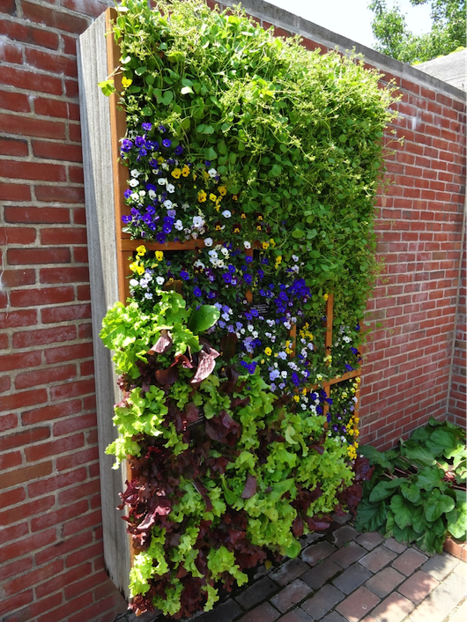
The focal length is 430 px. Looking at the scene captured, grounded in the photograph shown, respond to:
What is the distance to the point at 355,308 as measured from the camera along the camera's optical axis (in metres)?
2.86

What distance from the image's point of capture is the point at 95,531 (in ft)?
7.00

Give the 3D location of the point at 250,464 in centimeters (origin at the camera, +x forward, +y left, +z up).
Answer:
(199, -8, -72)

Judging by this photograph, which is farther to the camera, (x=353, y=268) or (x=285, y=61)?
(x=353, y=268)

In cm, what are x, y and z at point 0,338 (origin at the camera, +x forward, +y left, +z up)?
(176, 97, -12)

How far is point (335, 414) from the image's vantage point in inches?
115

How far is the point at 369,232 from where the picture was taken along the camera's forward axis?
2.67 meters

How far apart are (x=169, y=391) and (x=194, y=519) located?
610mm

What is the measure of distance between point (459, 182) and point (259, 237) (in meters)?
2.66

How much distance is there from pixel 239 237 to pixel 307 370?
0.99 m

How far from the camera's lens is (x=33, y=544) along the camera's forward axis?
6.38ft

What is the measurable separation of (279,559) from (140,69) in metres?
2.61

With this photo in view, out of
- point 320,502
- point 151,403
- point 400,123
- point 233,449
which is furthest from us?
point 400,123

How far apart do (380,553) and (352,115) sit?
260 cm

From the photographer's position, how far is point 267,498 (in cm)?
207

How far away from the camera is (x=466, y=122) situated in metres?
3.82

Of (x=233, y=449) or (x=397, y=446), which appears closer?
(x=233, y=449)

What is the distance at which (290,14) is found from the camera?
97.5 inches

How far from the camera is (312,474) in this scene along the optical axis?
238cm

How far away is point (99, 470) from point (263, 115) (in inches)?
73.0

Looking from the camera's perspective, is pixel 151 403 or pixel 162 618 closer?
pixel 151 403

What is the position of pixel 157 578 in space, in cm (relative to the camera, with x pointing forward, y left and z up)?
(184, 33, -116)

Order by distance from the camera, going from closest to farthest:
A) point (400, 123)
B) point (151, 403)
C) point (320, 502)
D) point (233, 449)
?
point (151, 403) → point (233, 449) → point (320, 502) → point (400, 123)
